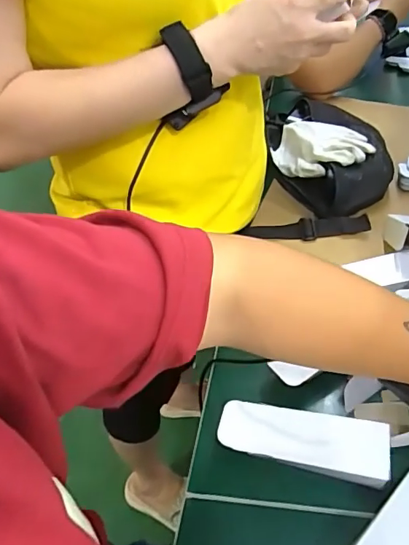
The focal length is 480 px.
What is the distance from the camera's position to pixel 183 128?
471 mm

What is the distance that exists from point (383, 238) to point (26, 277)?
18.42 inches

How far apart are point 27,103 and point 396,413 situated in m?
0.404

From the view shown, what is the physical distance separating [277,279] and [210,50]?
0.718 feet

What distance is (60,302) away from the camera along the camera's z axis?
228 mm

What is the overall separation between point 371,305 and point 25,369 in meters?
0.193

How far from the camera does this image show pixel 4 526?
0.691 feet

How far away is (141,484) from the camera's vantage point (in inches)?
43.40

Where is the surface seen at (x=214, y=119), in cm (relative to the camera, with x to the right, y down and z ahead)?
(1.2, -15.7, 47.6)

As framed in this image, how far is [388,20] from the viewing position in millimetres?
860

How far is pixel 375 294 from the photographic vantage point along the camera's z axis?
0.293m

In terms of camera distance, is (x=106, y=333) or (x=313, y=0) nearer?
(x=106, y=333)

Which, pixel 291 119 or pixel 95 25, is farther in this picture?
pixel 291 119

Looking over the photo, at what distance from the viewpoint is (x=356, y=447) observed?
371mm

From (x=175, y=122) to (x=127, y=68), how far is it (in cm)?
8.8

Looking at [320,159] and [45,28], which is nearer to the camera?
[45,28]

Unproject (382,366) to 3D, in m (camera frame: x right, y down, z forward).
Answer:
(0.116, 0.061, 0.304)

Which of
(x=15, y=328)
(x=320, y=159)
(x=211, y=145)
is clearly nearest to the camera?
(x=15, y=328)

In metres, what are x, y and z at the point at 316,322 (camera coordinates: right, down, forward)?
(0.071, 0.031, 0.296)

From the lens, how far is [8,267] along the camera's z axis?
215 millimetres

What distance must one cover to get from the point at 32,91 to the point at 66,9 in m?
0.071

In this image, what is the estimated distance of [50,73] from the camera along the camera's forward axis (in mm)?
384

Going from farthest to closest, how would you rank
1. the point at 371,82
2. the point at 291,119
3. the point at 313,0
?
the point at 371,82, the point at 291,119, the point at 313,0
